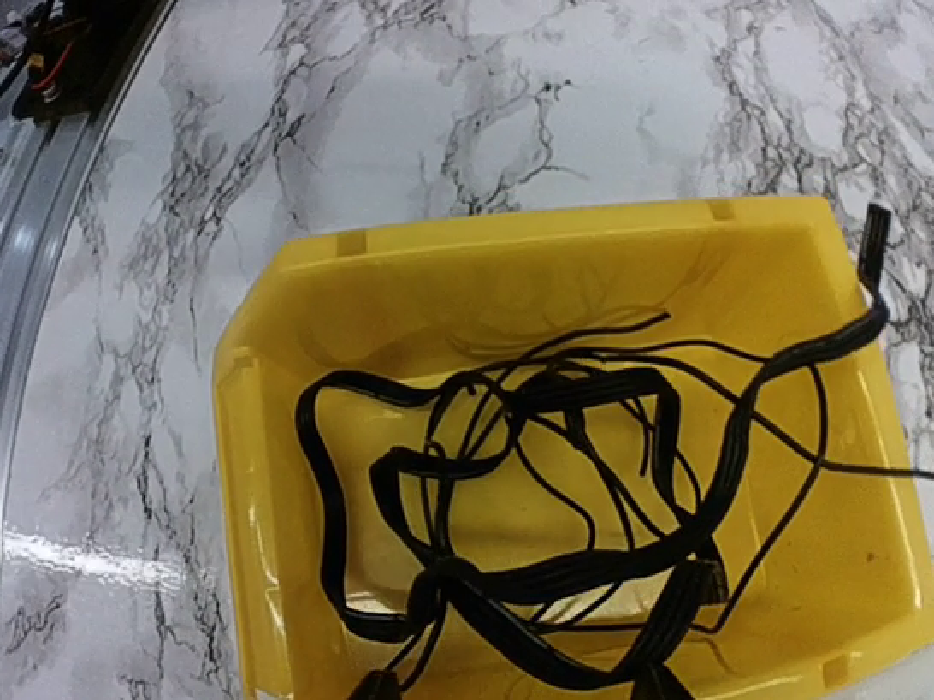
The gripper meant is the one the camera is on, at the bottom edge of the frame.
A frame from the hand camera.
> How much should the hand move in the plane at right angles to the fingers to point right at the yellow bin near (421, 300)?
[a] 23 mm to the right / 46 mm down [b] 23 mm to the right / 46 mm up [c] 23 mm to the left / 46 mm down [d] 23 mm to the left / 46 mm up
d
> Determine if the end effector, advanced 200 mm along its pointing direction, would still be short of the yellow bin.
[a] Yes [b] No
b
